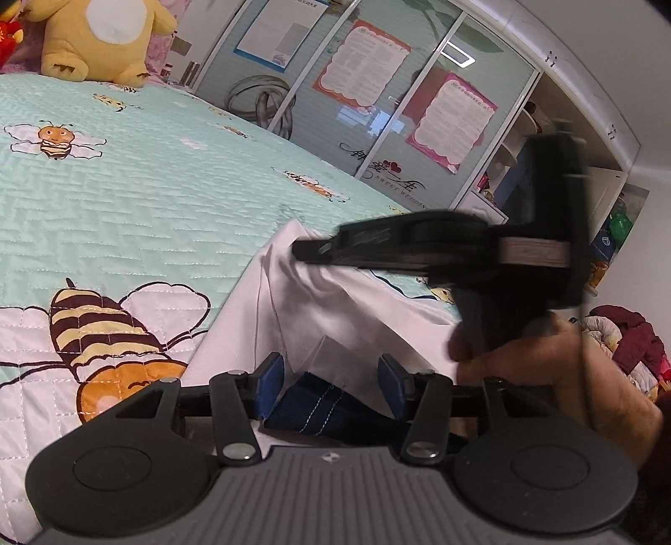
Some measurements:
Of pixel (497,367) and pixel (312,121), the camera is closer to pixel (497,367).
Of pixel (358,405) and pixel (521,63), the one farther from the camera is pixel (521,63).
The range from the camera to pixel (323,233) is 38.3 centimeters.
Of the two, pixel (519,348) and pixel (178,51), the one nearest the camera is pixel (519,348).
Straight-line distance, pixel (521,63) to pixel (358,405): 252.8 centimeters.
